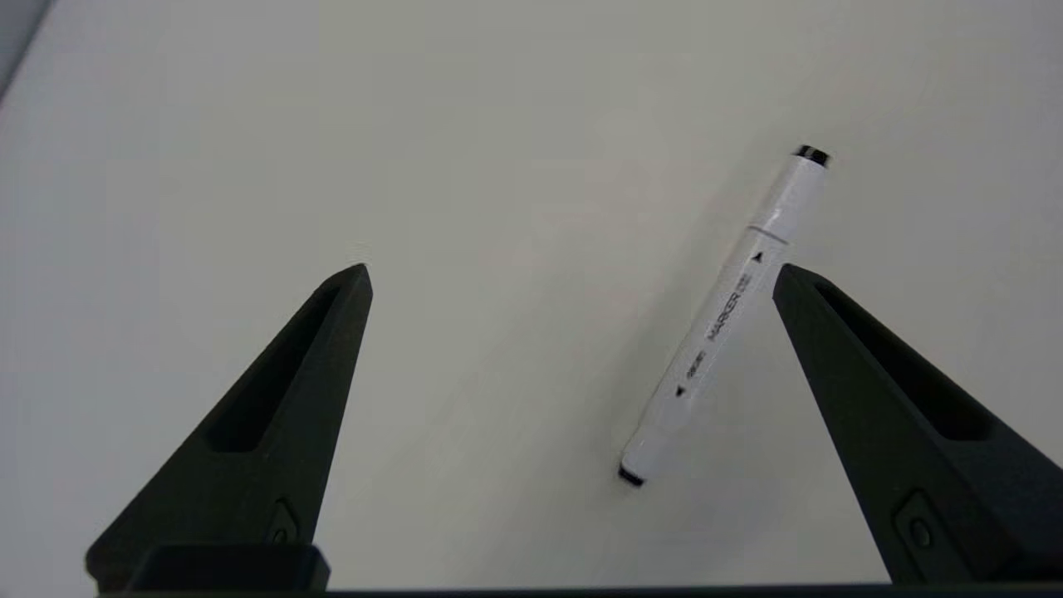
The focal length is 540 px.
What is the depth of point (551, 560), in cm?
25.2
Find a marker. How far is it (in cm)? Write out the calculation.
Location: (758, 252)
Endpoints: (626, 480), (817, 149)
Size in the image = sqrt((817 - 626)^2 + (480 - 149)^2) = 382 px
Actual size ≈ 15.7 cm
Depth = focal length * actual size / size in the image = 540 * 15.7 / 382 = 22.2 cm
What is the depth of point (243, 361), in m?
0.282
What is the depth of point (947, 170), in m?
0.207
